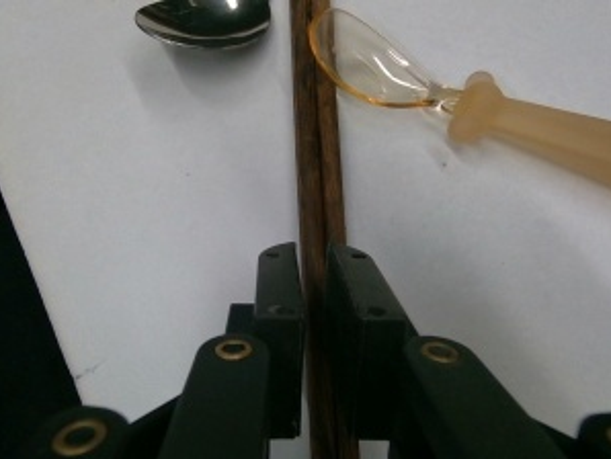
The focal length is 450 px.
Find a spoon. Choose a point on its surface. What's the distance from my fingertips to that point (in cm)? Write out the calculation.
Where the fingertips would meet: at (301, 272), depth ≈ 11.2 cm
Spoon: at (214, 25), depth ≈ 13.5 cm
Ahead = object depth - fingertip depth = 13.5 - 11.2 = 2.3 cm
Right of the fingertips ≈ -2.5 cm
Down from the fingertips ≈ -7.4 cm
Straight-line distance = sqrt(ahead^2 + right^2 + down^2) = sqrt(2.3^2 + (-2.5)^2 + (-7.4)^2) = 8.1 cm
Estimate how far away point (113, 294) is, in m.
0.120
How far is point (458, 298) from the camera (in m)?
0.117
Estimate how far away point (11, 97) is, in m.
0.146
